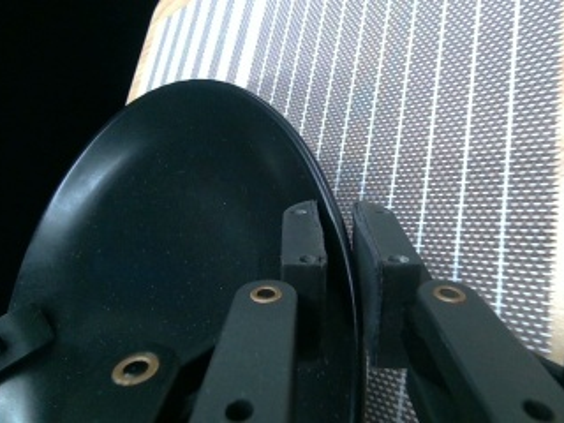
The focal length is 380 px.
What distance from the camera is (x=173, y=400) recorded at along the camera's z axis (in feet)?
0.172

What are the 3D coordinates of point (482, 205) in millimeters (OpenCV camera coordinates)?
(61, -2, 114)

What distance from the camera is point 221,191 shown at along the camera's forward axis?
0.574 ft

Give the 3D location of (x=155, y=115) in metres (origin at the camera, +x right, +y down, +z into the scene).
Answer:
(-0.063, -0.048, 0.196)

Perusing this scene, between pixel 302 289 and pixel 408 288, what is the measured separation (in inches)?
0.81

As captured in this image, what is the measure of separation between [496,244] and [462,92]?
5.4 cm

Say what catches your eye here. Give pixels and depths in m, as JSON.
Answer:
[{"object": "plate", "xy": [161, 256], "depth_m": 0.191}]

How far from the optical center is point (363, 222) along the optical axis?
9.0 cm

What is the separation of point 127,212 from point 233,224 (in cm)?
7.3

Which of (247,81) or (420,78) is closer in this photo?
(420,78)

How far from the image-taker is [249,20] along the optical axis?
0.238 m

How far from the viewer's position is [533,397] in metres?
0.045

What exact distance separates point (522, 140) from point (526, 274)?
40mm

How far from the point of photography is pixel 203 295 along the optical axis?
0.170 metres

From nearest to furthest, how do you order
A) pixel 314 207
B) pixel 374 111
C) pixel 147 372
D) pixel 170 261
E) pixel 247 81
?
1. pixel 147 372
2. pixel 314 207
3. pixel 374 111
4. pixel 170 261
5. pixel 247 81

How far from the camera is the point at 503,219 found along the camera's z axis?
10.8 cm

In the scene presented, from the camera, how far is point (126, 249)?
0.204 m

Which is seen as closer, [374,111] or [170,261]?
[374,111]
